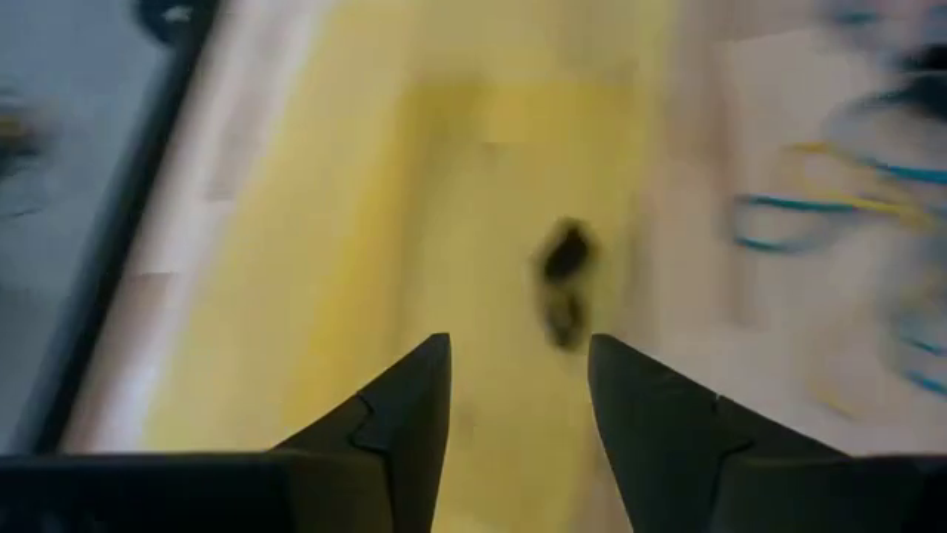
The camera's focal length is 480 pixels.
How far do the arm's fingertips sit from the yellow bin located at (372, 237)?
roughly 7.6 inches
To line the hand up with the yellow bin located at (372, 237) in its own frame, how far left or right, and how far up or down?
left by 2.9 inches; down by 0.9 inches
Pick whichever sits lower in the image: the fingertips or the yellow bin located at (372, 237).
the fingertips
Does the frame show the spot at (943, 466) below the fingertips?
yes
